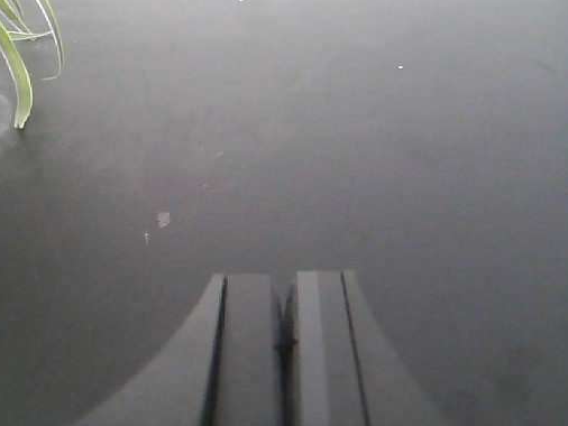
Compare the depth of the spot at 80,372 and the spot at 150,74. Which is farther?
The spot at 150,74.

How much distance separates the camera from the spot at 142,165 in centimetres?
Approx. 39.7 cm.

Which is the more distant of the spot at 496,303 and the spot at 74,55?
The spot at 74,55.

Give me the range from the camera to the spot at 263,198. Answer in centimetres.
Approx. 36.2 cm.

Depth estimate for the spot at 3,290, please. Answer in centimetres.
Approx. 30.6 cm.

